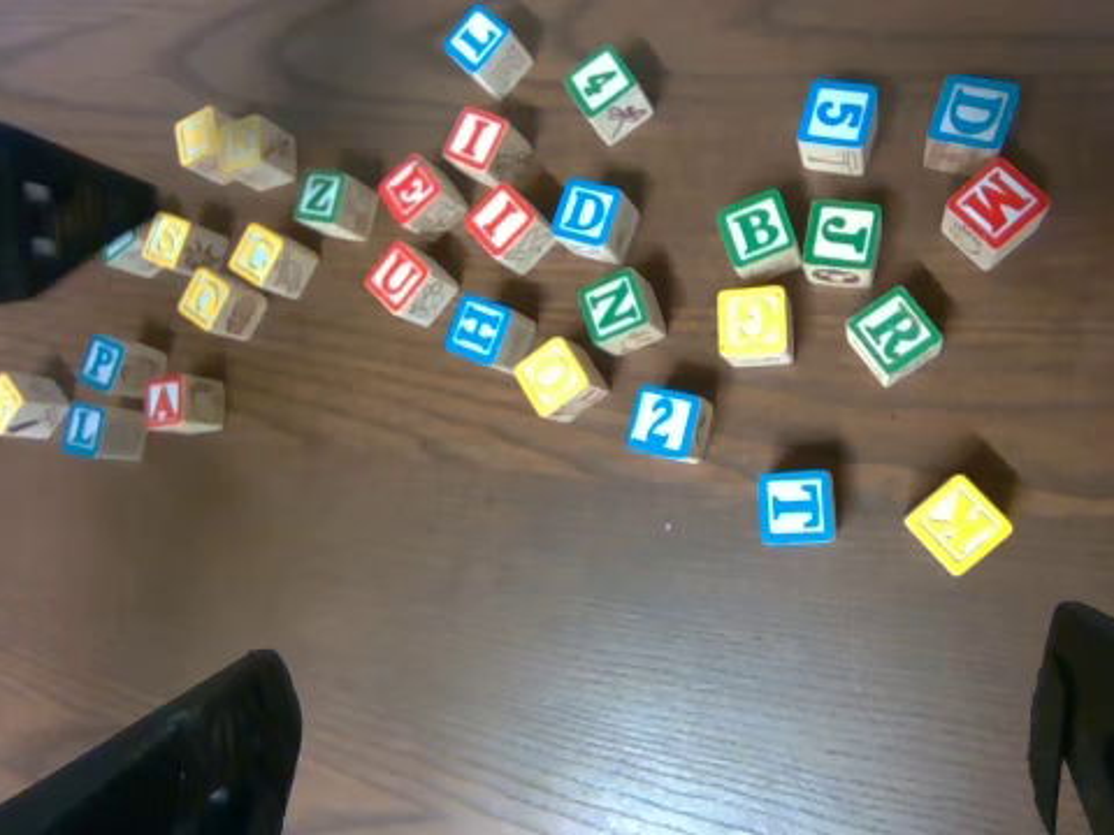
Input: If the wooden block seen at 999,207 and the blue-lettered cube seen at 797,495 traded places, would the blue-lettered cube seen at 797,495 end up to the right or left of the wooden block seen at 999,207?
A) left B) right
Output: B
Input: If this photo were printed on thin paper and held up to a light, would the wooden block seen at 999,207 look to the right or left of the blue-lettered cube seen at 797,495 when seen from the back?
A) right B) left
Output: B
